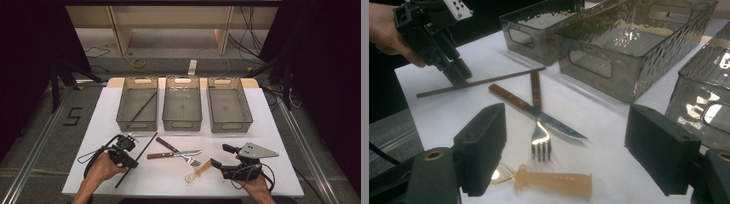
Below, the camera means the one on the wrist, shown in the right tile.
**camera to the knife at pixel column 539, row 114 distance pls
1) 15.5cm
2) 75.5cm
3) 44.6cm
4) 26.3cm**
4)

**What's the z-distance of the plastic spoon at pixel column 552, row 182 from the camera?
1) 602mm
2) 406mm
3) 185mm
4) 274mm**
3)

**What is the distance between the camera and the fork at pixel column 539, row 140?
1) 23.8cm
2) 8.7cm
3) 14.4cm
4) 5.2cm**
1)

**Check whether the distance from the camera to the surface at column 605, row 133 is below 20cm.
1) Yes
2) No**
2)

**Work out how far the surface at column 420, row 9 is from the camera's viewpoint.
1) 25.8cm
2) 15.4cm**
1)

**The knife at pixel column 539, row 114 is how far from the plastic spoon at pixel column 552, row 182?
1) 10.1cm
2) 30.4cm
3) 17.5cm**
1)

